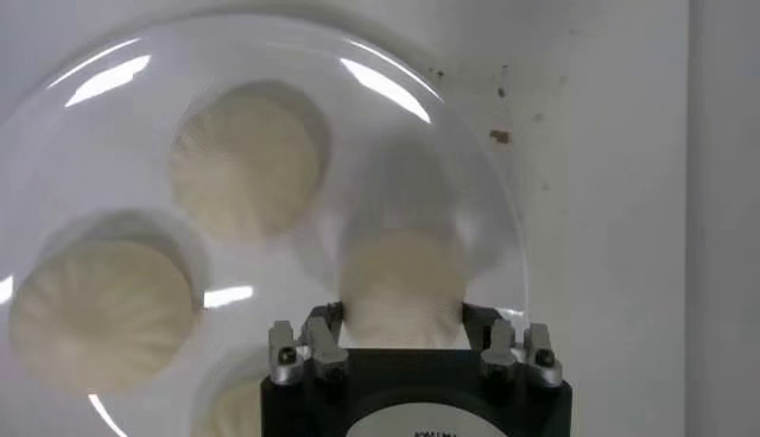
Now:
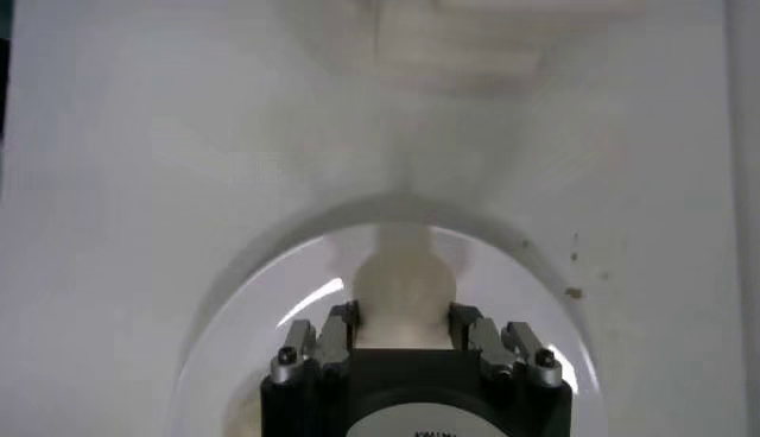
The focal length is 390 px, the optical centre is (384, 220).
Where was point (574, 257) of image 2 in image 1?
[501, 93]
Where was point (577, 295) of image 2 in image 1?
[504, 139]
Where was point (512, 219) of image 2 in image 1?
[424, 40]
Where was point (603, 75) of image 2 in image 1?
out of view
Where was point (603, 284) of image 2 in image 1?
[536, 127]
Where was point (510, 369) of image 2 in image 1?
on the gripper
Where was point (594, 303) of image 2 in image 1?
[524, 152]
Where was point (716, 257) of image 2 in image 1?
[667, 100]
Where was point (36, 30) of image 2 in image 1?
out of view
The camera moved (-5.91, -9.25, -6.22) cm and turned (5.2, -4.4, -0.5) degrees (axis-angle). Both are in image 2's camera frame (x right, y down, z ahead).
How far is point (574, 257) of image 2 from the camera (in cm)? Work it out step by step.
In image 1: (501, 93)
Lens distortion: small
With the camera's turn undone = (501, 93) rotated by (-5.2, 4.4, 0.5) degrees = (532, 130)
Shift in y = 130 - 257 = -127 px
Pixels from centre = 130 - 220 = -90 px
Depth = (focal length * move down - pixels from centre * move ahead) / shift = (390 * (-9.25) - (-90) * (-6.22)) / (-127) = (-3607.5 - 559.8) / (-127) = -4167.3 / (-127) = 32.8 cm
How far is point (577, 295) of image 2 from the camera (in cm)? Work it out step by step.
In image 1: (504, 139)
Lens distortion: small
With the camera's turn undone = (504, 139) rotated by (-5.2, 4.4, 0.5) degrees = (536, 175)
Shift in y = 175 - 295 = -120 px
Pixels from centre = 175 - 220 = -45 px
Depth = (focal length * move down - pixels from centre * move ahead) / shift = (390 * (-9.25) - (-45) * (-6.22)) / (-120) = (-3607.5 - 279.9) / (-120) = -3887.4 / (-120) = 32.4 cm
